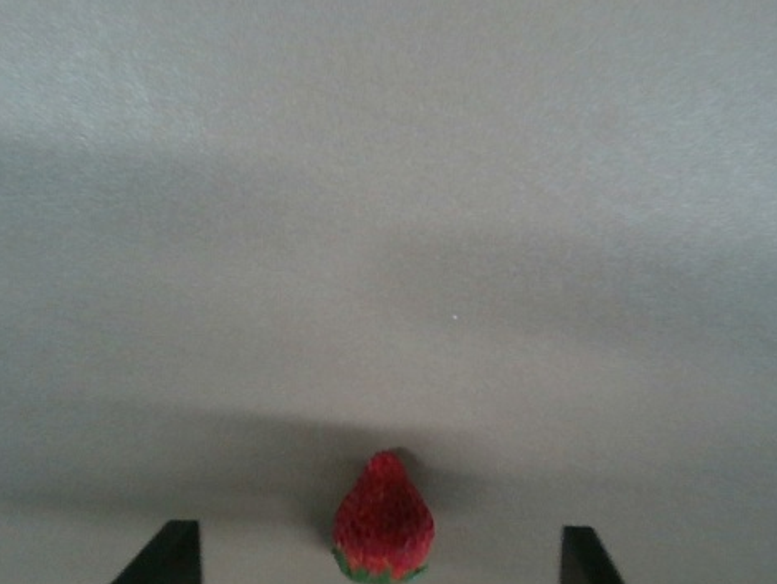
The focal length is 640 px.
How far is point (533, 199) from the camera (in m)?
0.188
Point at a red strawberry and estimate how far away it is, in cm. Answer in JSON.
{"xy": [386, 528], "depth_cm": 18.6}
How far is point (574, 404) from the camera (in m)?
0.202
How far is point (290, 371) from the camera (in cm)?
19.6
